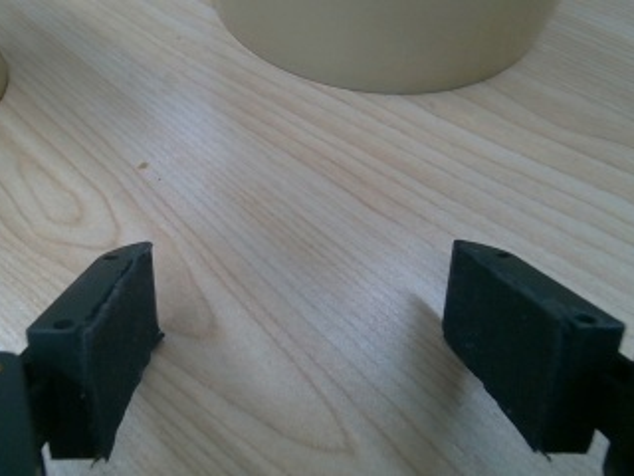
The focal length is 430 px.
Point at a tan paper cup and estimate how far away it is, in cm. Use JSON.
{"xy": [407, 46], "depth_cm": 13.0}
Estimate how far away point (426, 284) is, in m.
0.111
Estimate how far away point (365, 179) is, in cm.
12.8
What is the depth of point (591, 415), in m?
0.063
